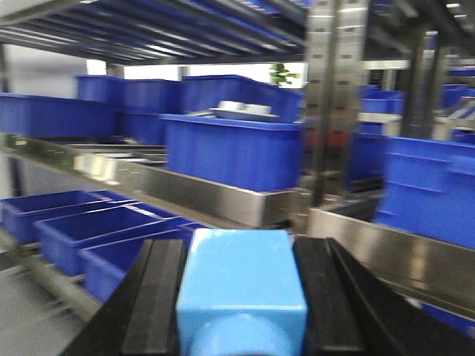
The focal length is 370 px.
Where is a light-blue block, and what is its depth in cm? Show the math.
Position in the image: (241, 305)
Edge pixels: (179, 292), (303, 292)
Span in pixels = 303 - 179 = 124 px
True span ≈ 3.0 cm
Distance = focal length · true span / span in pixels = 370 · 3.0 / 124 = 9.0 cm
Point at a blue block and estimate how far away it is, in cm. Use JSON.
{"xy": [231, 152], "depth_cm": 85.5}
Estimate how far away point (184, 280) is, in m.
0.10
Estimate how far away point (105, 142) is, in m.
1.86
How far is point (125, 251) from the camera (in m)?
1.57
